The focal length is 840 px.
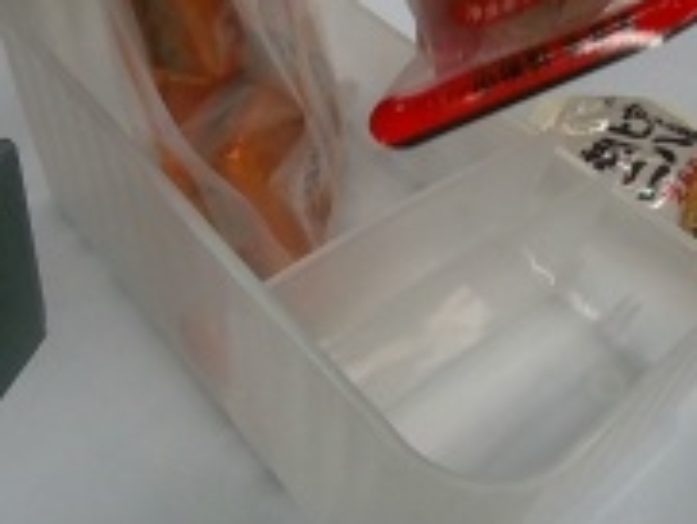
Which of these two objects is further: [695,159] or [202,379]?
[695,159]

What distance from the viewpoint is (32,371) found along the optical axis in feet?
0.889

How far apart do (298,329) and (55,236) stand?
16.9 centimetres

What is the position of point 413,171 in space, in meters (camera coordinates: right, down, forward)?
(0.027, -0.038, 0.343)

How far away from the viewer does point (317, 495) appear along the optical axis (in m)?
0.217

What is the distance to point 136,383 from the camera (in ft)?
0.891

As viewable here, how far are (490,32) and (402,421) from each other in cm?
12.9

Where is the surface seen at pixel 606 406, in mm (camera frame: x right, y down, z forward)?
(85, 47, 277)

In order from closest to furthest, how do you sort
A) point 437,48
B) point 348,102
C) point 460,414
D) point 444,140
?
point 437,48, point 460,414, point 444,140, point 348,102

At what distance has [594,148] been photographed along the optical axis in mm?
347

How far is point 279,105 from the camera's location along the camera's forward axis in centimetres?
23.0

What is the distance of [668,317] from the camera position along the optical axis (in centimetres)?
27.6

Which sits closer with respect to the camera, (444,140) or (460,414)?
(460,414)

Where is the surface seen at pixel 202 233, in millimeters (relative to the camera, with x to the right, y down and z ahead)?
(-33, -7, 192)

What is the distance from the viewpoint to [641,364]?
28.9 centimetres

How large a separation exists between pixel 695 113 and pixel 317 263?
0.248 metres

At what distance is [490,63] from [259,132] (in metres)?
0.066

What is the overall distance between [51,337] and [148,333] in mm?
31

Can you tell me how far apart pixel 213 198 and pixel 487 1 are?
0.269 ft

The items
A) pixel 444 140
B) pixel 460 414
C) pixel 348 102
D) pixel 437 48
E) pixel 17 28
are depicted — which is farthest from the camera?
pixel 348 102

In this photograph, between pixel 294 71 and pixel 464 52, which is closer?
pixel 464 52

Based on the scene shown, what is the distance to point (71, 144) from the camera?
257 millimetres

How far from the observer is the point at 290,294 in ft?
0.767
